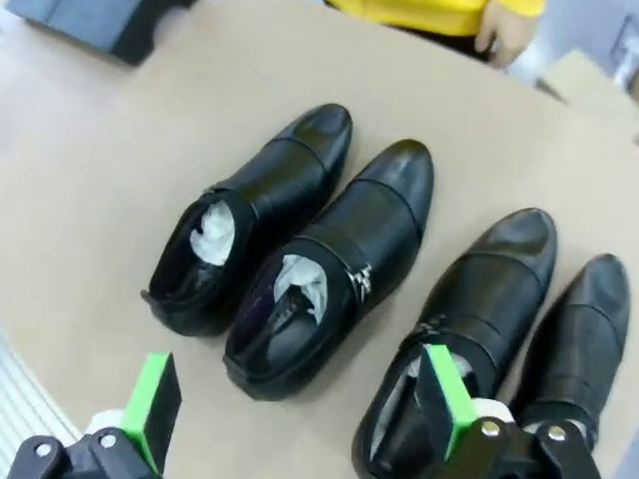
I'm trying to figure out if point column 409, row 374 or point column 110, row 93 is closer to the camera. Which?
point column 409, row 374
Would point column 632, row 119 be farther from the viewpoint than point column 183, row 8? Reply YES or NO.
YES
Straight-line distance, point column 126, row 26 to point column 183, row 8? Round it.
roughly 11cm
